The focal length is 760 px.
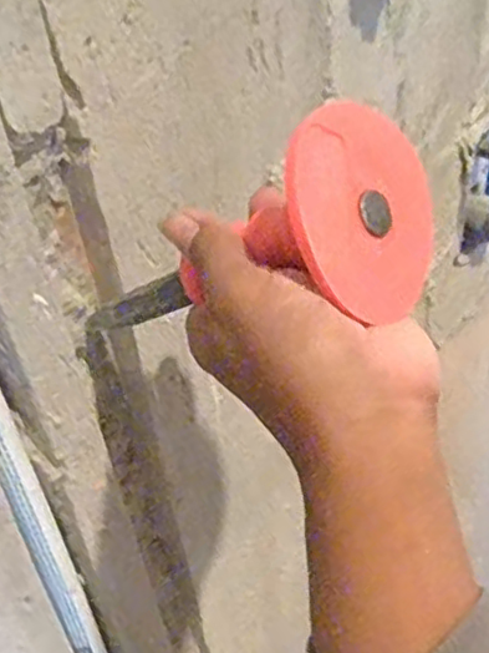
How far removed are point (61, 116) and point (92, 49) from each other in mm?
31

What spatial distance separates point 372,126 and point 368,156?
0.01m

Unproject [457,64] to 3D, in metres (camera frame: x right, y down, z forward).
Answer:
(0.159, -0.196, 0.571)

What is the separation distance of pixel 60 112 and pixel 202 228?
0.304 feet

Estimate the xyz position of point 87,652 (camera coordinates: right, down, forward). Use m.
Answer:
(-0.103, 0.214, 0.491)

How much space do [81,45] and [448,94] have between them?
334mm

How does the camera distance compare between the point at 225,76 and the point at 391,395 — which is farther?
the point at 225,76

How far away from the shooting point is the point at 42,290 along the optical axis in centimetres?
35.7

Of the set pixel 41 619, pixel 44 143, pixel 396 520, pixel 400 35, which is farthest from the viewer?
pixel 400 35

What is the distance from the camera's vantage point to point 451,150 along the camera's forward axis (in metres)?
0.61

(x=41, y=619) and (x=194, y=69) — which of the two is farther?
(x=41, y=619)

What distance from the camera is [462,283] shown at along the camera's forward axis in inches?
28.06

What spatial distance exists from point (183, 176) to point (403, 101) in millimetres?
203

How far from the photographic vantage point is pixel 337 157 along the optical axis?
0.856 ft

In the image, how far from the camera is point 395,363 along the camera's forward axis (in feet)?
0.82

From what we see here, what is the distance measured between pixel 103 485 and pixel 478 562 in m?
1.23

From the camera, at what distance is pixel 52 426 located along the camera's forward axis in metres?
0.39

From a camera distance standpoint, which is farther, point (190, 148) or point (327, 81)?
point (327, 81)

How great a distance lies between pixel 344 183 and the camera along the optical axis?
0.26m

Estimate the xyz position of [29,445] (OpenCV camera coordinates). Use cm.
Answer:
(-11.3, 6.2, 39.9)

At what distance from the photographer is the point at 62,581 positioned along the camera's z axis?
44.9 centimetres

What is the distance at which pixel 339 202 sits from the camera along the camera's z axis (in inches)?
10.13

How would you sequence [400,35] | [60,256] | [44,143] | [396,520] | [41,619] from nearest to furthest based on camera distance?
[396,520] → [44,143] → [60,256] → [41,619] → [400,35]
